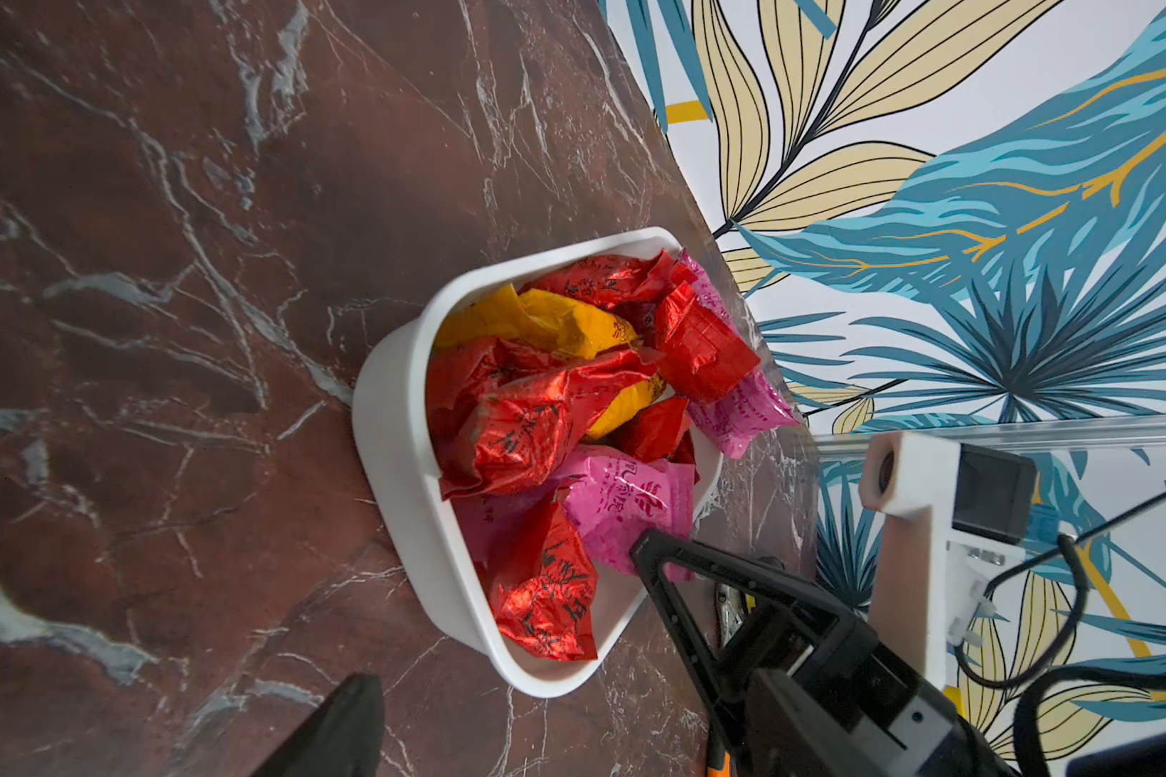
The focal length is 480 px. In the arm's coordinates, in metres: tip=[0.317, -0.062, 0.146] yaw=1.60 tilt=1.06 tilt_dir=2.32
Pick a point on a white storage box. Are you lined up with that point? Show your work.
White storage box: at (402, 471)
Spot straight below the gripper: (274, 605)
Error right in the picture ≈ 0.014 m
Error up in the picture ≈ 0.045 m
Picture right, in the arm's axes = (cos(yaw), sin(yaw)) = (cos(1.60), sin(1.60)) = (-0.029, 1.000)
Picture up, in the arm's axes = (-sin(yaw), cos(yaw)) = (-1.000, -0.029)
Move = error right × picture right + error up × picture up = 0.014 × (-0.029, 1.000) + 0.045 × (-1.000, -0.029) = (-0.045, 0.013) m
Goal = tip + move = (0.317, -0.062) + (-0.045, 0.013) = (0.272, -0.049) m
Length of the move = √((-0.045)² + 0.013²) = 0.047 m
Lined up (within 0.02 m)? 0.047 ≥ 0.02, so no
